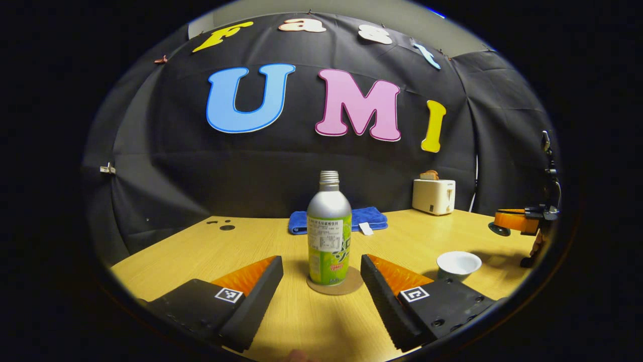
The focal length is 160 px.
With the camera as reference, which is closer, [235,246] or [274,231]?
[235,246]

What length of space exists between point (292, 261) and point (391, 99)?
764 mm

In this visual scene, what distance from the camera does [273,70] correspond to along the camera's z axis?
1.495 feet

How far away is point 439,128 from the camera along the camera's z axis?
0.629 metres

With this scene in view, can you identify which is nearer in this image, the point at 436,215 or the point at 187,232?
the point at 187,232

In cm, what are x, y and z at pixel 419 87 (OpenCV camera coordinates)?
(51.7, -57.0, 57.0)

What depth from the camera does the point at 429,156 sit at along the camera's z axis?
2.144 ft

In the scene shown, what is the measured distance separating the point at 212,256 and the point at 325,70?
79.5cm

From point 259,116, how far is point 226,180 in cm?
29.4

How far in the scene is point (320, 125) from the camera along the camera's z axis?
21.32 inches

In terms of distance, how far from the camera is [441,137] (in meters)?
0.642

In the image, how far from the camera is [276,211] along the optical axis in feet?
1.966

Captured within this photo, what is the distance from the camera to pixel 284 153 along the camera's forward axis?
0.550m

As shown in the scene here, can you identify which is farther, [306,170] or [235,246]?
[306,170]

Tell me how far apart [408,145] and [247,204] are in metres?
0.734

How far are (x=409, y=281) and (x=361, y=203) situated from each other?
1.904 feet

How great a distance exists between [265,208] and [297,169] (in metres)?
0.211

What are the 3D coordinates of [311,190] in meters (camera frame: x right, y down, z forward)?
(-0.033, 0.027, 0.597)

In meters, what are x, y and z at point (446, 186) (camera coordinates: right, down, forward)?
(0.571, 0.012, 0.563)

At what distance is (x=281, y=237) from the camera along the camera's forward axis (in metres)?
0.450

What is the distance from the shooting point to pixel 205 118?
454mm
